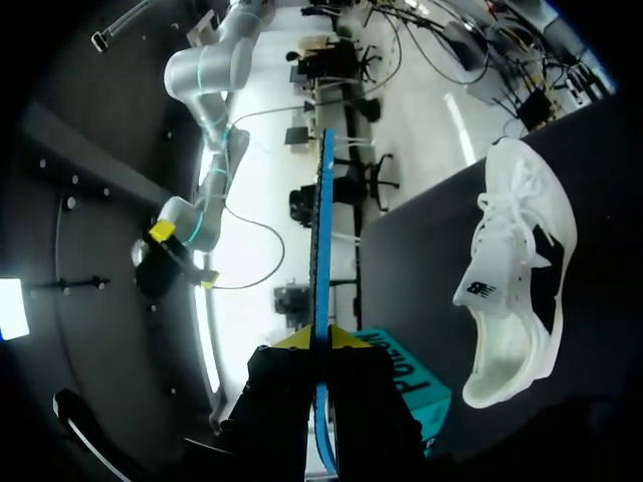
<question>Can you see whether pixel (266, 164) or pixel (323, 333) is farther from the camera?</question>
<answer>Pixel (266, 164)</answer>
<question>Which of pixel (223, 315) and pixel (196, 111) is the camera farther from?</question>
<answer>Pixel (223, 315)</answer>
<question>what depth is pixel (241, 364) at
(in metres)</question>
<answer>3.01m</answer>
